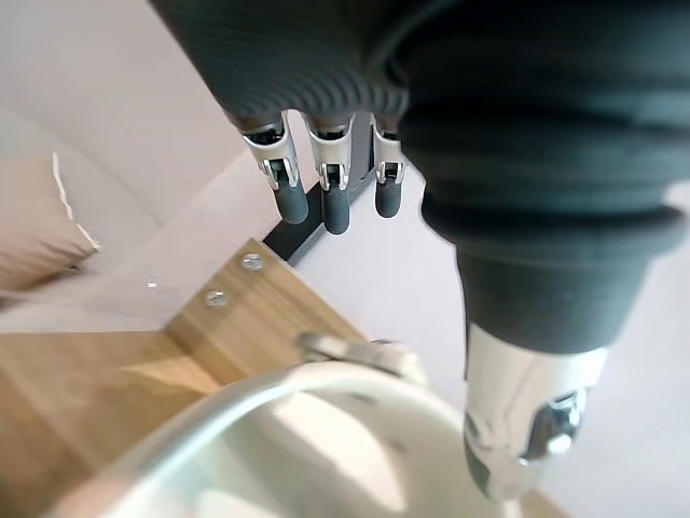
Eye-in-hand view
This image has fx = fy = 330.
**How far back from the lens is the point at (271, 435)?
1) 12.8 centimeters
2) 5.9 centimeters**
1) 12.8 centimeters

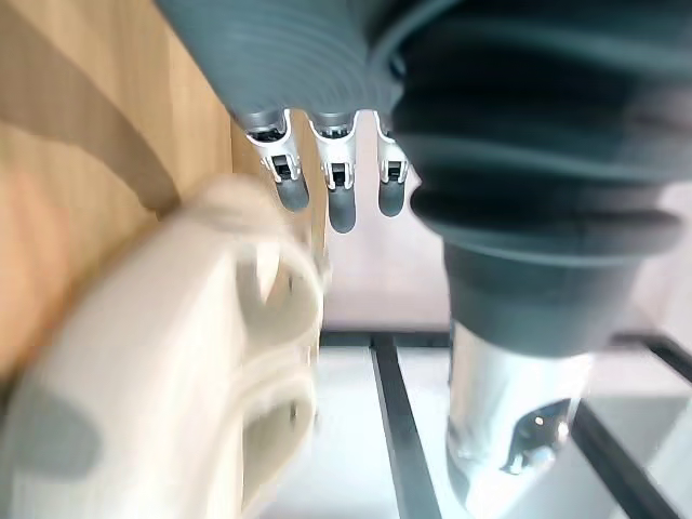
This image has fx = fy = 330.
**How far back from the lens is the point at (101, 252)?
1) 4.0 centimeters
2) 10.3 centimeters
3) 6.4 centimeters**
2) 10.3 centimeters

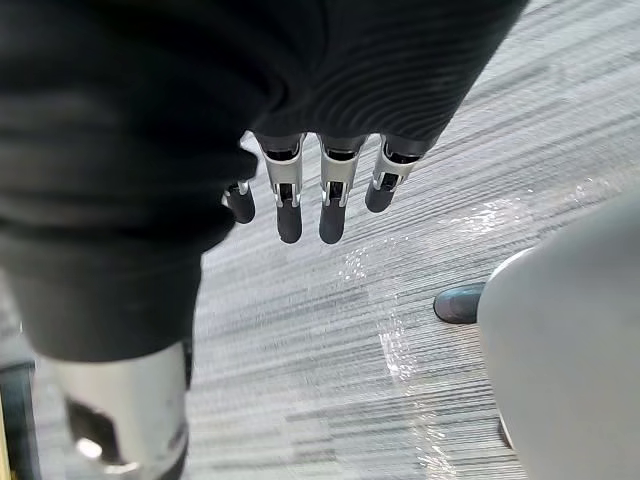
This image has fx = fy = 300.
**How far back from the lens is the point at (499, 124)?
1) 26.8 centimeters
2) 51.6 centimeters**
2) 51.6 centimeters

